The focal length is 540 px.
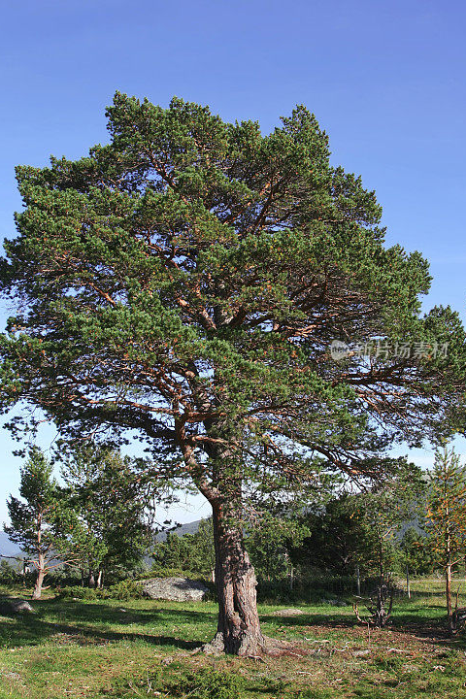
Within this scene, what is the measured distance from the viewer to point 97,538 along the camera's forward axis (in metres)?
31.0

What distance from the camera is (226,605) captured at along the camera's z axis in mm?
14321

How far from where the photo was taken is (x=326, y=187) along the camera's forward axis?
14.7m

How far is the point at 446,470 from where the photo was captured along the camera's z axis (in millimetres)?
17987

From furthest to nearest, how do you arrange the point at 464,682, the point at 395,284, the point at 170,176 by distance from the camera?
the point at 170,176, the point at 395,284, the point at 464,682

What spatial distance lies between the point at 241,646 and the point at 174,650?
1977mm

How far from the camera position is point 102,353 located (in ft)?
38.2

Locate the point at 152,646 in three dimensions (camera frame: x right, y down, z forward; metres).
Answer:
(-2.26, 8.38, 15.20)

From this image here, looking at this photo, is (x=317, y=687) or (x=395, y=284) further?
(x=395, y=284)

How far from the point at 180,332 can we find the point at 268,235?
3.18m

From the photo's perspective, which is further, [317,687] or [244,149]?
[244,149]

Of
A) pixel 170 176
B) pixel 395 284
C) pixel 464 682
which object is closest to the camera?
pixel 464 682

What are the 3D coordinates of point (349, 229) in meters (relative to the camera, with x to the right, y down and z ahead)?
(2.84, -2.95, 13.27)

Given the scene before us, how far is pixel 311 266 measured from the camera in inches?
514

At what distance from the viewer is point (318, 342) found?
15759 millimetres

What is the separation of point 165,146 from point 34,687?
13029 millimetres

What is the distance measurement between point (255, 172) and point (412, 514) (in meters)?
10.9

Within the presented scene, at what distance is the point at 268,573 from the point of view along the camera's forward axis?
128 ft

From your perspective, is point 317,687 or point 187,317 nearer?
point 317,687

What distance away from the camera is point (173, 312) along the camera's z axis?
11.9 m

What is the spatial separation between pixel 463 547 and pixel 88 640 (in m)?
12.0

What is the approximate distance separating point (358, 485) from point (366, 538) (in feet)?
26.6

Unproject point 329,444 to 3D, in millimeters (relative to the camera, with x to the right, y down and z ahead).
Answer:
(2423, 2373, 13571)
